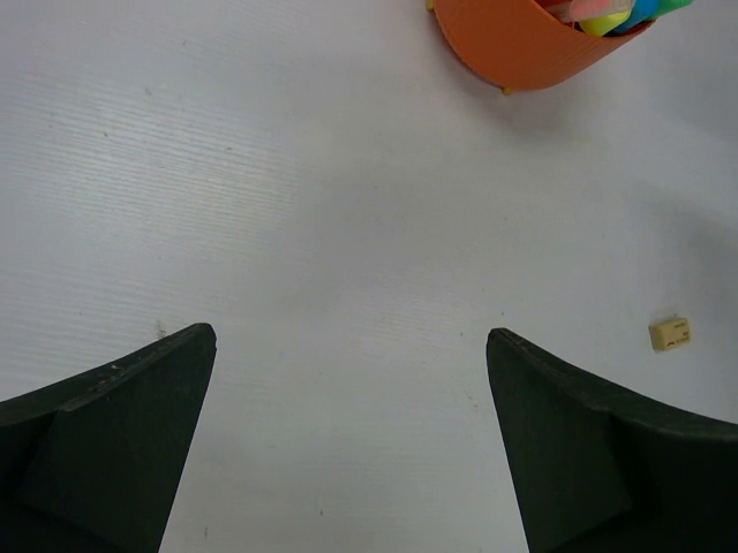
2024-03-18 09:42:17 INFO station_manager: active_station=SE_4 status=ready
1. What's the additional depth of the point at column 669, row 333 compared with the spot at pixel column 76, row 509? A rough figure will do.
0.30 m
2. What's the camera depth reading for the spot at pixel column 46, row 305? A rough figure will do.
0.25 m
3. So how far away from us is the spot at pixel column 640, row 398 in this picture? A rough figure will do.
0.09 m
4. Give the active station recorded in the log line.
The active station is SE_4.
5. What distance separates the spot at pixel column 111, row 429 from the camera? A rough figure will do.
0.09 m
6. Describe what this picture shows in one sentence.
Two dark gripper fingers reach over a pale, slightly marked surface, with an orange container of colourful items at the top and a small yellowish block on the right.
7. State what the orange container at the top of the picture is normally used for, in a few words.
Holding small items
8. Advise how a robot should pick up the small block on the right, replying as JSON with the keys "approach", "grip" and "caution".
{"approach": "from directly above, with the fingers lined up with two opposite sides", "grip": "gentle pinch", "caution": "avoid pressing the fingertips hard into the surface"}
